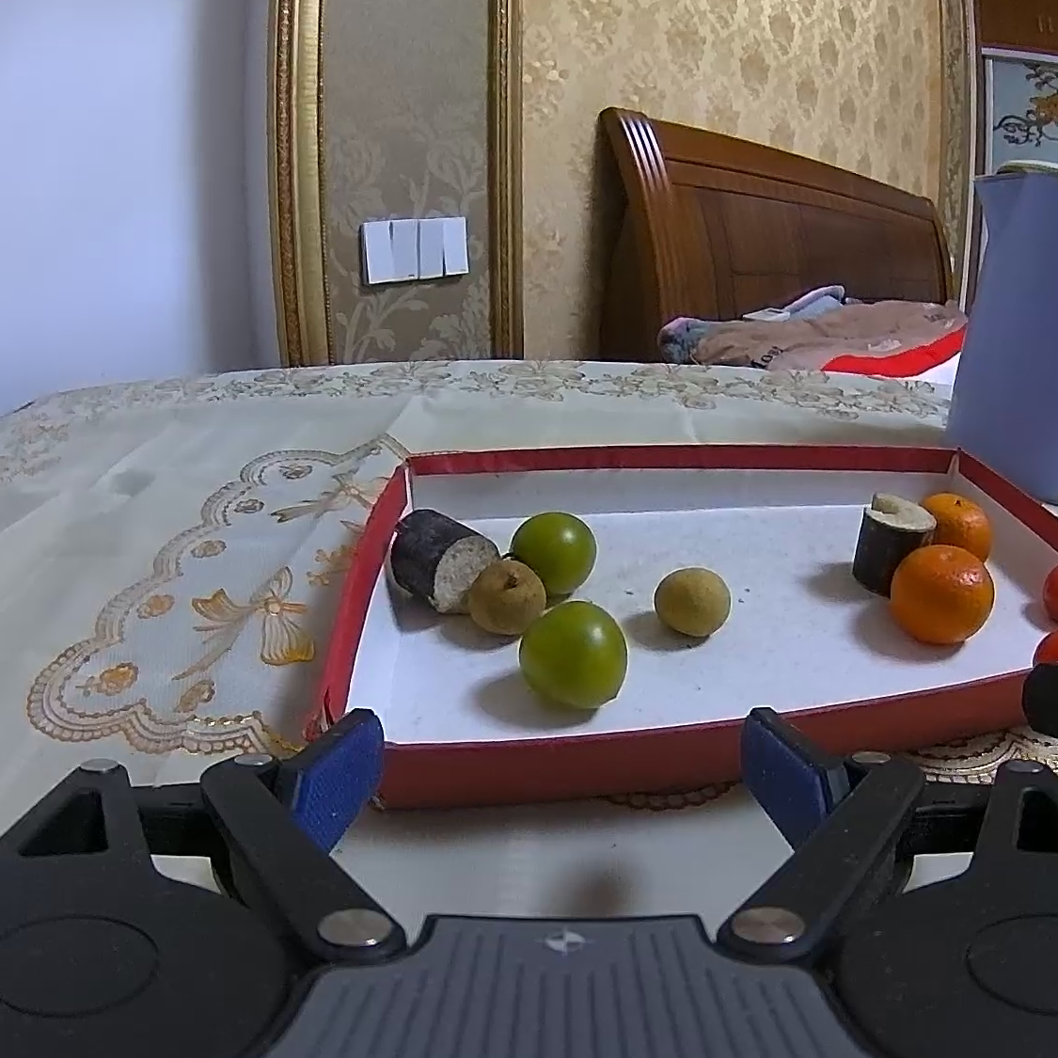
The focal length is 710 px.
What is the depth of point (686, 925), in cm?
6.0
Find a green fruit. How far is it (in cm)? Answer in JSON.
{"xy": [572, 654], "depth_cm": 21.4}
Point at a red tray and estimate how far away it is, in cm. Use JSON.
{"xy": [813, 649], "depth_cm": 25.7}
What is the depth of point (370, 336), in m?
0.947
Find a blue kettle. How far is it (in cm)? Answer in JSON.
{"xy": [1052, 390], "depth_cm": 37.7}
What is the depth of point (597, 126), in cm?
113.1
